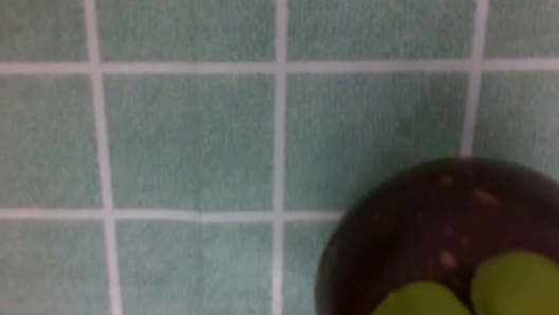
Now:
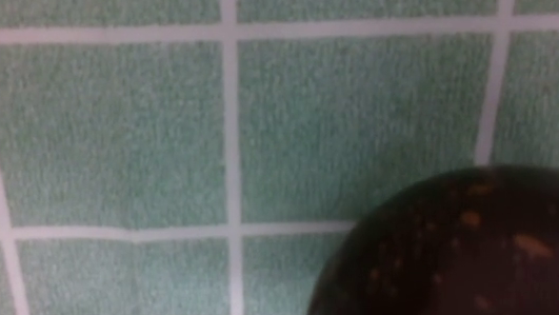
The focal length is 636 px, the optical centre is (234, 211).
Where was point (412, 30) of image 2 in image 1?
[410, 68]
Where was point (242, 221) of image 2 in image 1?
[284, 209]
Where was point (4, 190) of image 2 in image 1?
[111, 180]
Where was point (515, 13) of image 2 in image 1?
[484, 57]
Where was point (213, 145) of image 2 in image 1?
[265, 150]
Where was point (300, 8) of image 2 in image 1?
[331, 52]
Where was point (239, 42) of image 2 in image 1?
[287, 74]
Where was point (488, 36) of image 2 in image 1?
[466, 74]
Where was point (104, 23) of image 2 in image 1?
[194, 60]
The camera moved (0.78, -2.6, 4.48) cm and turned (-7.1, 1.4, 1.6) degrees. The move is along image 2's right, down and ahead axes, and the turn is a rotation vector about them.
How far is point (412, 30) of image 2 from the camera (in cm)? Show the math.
Match in image 1: (410, 68)
Lens distortion: small
Without the rotation = (410, 68) rotated by (7.1, -1.4, -1.6) degrees = (394, -21)
Shift in y = -21 - 30 = -51 px
Pixels from centre = -21 - 211 = -232 px
Depth = (focal length × move down - pixels from centre × move ahead) / shift = (636 × (-2.6) - (-232) × 4.48) / (-51) = (-1653.6 - (-1039.36)) / (-51) = -614.24 / (-51) = 12.0 cm
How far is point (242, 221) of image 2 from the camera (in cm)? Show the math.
Match in image 1: (284, 209)
Lens distortion: small
Without the rotation = (284, 209) rotated by (7.1, -1.4, -1.6) degrees = (268, 129)
Shift in y = 129 - 221 = -92 px
Pixels from centre = 129 - 211 = -82 px
Depth = (focal length × move down - pixels from centre × move ahead) / shift = (636 × (-2.6) - (-82) × 4.48) / (-92) = (-1653.6 - (-367.36)) / (-92) = -1286.24 / (-92) = 14.0 cm
